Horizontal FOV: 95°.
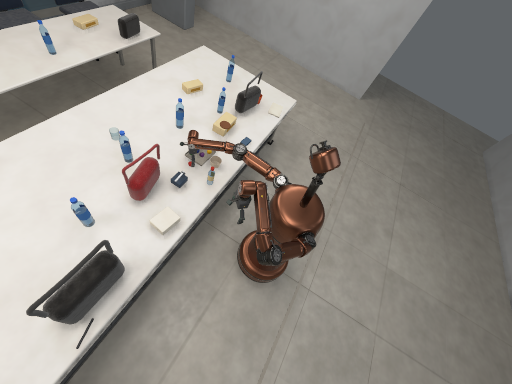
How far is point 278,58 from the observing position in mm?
4997

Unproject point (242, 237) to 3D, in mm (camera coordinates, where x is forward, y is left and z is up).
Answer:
(2573, 148, -497)

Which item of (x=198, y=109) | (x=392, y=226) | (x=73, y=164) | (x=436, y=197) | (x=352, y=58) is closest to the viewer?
(x=73, y=164)

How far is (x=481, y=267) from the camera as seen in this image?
331.5cm

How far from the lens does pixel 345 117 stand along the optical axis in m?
4.462

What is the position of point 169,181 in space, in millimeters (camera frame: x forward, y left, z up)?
(1856, 682, 83)

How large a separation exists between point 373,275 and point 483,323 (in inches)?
58.09

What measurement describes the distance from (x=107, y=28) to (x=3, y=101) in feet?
4.722

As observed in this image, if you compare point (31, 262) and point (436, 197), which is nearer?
point (31, 262)

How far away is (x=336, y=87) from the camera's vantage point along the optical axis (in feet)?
16.423

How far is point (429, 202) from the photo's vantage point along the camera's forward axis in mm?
3778

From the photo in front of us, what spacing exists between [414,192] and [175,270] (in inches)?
148.04

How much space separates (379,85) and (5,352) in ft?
22.923

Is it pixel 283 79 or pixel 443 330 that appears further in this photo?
pixel 283 79

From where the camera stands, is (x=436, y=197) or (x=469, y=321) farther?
(x=436, y=197)

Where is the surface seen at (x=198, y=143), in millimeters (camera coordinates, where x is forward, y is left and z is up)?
(1672, 409, 345)

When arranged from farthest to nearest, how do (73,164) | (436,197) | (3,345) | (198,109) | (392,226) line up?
(436,197)
(392,226)
(198,109)
(73,164)
(3,345)

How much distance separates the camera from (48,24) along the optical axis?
2.464m

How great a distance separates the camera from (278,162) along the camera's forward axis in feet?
10.952

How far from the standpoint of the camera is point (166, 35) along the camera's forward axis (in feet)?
14.119

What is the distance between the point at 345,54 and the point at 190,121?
12.636 ft

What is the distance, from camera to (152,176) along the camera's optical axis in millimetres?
1651

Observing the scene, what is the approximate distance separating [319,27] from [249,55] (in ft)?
4.645
